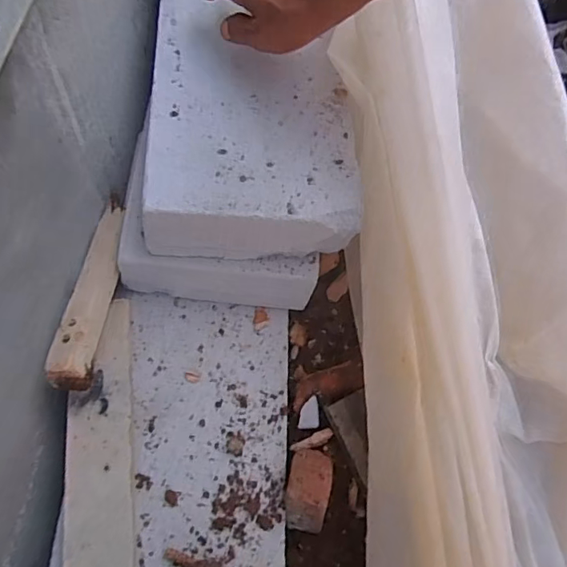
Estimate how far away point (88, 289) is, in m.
0.488
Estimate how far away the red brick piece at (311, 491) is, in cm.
48.7
